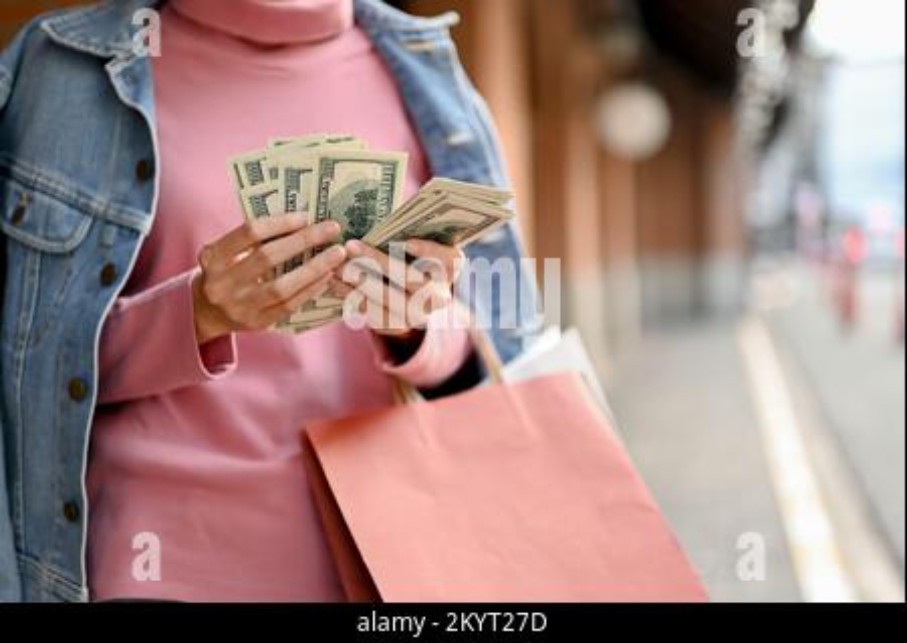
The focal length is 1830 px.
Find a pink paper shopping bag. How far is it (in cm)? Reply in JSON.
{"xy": [494, 502], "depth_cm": 136.0}
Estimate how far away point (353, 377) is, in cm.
139.0
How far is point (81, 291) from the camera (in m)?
1.313
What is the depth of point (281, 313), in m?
1.258
